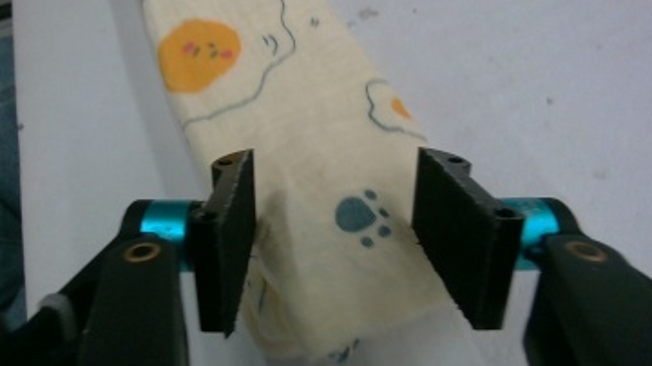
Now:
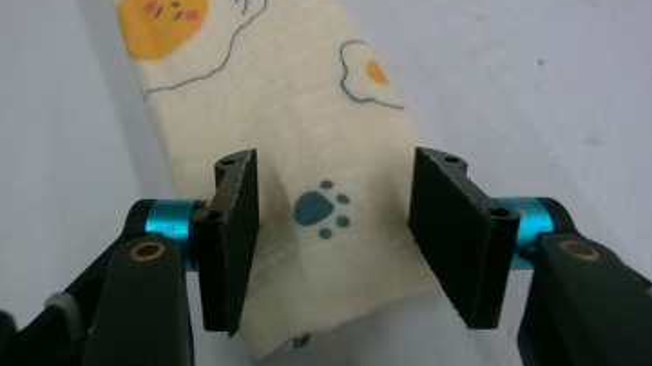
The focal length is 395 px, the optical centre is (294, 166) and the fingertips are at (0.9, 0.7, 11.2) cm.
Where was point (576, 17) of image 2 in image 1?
[582, 58]
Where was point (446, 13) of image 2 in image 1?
[459, 54]
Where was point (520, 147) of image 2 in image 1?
[532, 181]
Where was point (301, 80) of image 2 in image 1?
[330, 110]
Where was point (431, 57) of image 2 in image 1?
[447, 95]
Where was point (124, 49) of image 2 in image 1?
[162, 84]
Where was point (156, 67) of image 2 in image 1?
[194, 99]
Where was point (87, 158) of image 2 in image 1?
[125, 187]
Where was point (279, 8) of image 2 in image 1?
[307, 49]
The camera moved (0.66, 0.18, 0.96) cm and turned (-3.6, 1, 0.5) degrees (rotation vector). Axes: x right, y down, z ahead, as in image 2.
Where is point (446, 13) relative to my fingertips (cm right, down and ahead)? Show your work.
In image 1: (459, 54)
Lens distortion: small
With the camera's turn undone = (459, 54) rotated by (3.6, -1, -0.5) degrees = (453, 26)
Parallax in y = 26 - 13 = 13 px
Pixels from centre = 26 - 166 = -140 px
Depth = (focal length * move down - pixels from centre * move ahead) / parallax = (395 * 0.18 - (-140) * 0.96) / 13 = (71.1 - (-134.4)) / 13 = 205.5 / 13 = 15.8 cm
Right of the camera = (x - centre x) * depth / focal length = (446 - 294) * 15.8 / 395 = 6.1 cm
Down from the camera = (y - centre y) * depth / focal length = (13 - 166) * 15.8 / 395 = -6.1 cm
From the fingertips = (right, down, depth) - fingertips = (6.1, -6.1, 15.8) - (0.9, 0.7, 11.2) = (5.2, -6.8, 4.6) cm
Between the fingers? no
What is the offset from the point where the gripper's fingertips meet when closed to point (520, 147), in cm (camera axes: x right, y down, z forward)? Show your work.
In image 1: (532, 181)
Lens distortion: small
With the camera's turn undone = (532, 181) rotated by (3.6, -1, -0.5) degrees = (523, 154)
Parallax in y = 154 - 147 = 7 px, too small to triangulate
Depth by eye: about 12.1 cm
Right of the camera = (x - centre x) * depth / focal length = (520 - 294) * 12.1 / 395 = 6.9 cm
Down from the camera = (y - centre y) * depth / focal length = (147 - 166) * 12.1 / 395 = -0.6 cm
From the fingertips = (right, down, depth) - fingertips = (6.9, -0.6, 12.1) - (0.9, 0.7, 11.2) = (6.0, -1.3, 0.9) cm
Between the fingers? no
